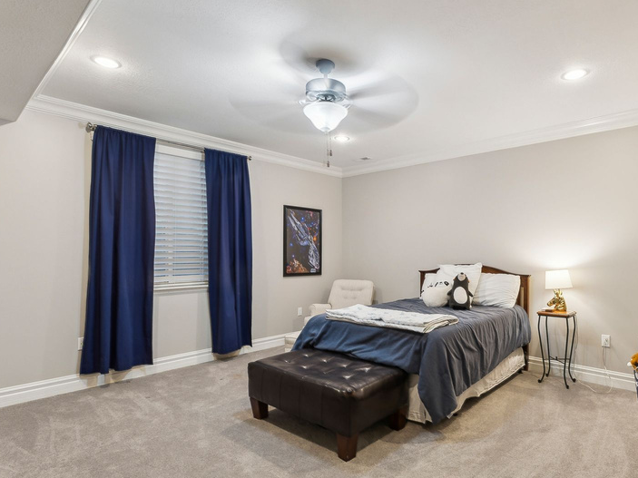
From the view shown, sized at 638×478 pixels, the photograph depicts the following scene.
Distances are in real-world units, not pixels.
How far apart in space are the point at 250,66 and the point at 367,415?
2405mm

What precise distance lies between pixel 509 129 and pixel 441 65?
5.34ft

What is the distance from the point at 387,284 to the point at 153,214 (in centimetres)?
292

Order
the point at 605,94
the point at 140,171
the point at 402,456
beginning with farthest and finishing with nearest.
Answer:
the point at 140,171 → the point at 605,94 → the point at 402,456

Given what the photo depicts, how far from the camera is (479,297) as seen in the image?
3.92 metres

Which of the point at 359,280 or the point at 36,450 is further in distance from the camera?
the point at 359,280

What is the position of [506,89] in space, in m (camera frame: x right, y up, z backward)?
(1.46, 1.15, -2.93)

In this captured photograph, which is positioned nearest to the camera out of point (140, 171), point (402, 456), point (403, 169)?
point (402, 456)

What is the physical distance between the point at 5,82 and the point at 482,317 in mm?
3704

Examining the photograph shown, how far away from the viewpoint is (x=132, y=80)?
3.17m

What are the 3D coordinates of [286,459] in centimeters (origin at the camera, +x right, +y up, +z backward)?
(-18, -131, -232)

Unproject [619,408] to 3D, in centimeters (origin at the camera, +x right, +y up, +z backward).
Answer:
(237, -134, -275)

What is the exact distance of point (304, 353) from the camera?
3106mm

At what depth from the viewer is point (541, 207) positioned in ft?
12.6

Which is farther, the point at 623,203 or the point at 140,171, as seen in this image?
the point at 140,171

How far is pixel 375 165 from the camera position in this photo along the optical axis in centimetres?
546

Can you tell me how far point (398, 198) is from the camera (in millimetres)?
5190

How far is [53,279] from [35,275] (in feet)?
0.42

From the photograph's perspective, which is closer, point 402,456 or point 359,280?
point 402,456

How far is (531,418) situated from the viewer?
2665 mm

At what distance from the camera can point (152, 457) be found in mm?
2457

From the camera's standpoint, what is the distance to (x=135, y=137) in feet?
13.5

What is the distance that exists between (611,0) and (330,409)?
8.76ft
